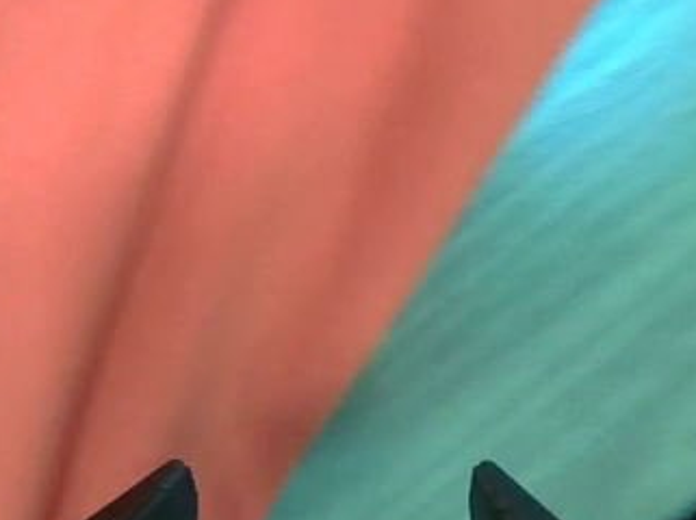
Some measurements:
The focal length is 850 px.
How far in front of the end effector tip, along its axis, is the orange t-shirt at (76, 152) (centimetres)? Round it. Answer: 4 cm.
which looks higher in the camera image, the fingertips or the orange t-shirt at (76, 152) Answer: The orange t-shirt at (76, 152).
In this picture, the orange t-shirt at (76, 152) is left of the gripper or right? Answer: Left.
